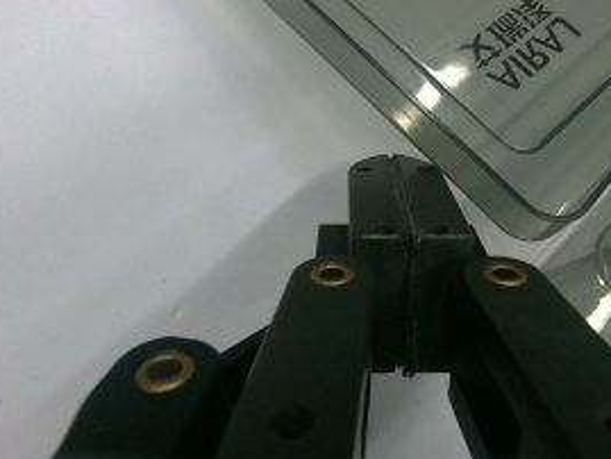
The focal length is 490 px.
Verify: the spot at [441, 330] has smaller depth from the camera than the spot at [303, 105]. Return a boolean.
True
Compute the depth of the spot at [57, 307] in camera coordinates. Report lengths in inches. Roughly is fine.
4
What's the range from the camera to the spot at [130, 132] (inches)? Roughly is fine.
4
what depth is the spot at [44, 223] at
Report lengths in inches. Roughly is fine.
4
How far does the camera sit from the spot at [248, 157] (inches)? Roughly is fine.
4
Tell me how far into the scene the spot at [312, 112] sits, measured from the camera. Report lengths in inches. Roughly is fine.
5
Report the point-to-point distance between the spot at [44, 223] and the spot at [441, 330]. Report lengths in inches. Roughly is fine.
3
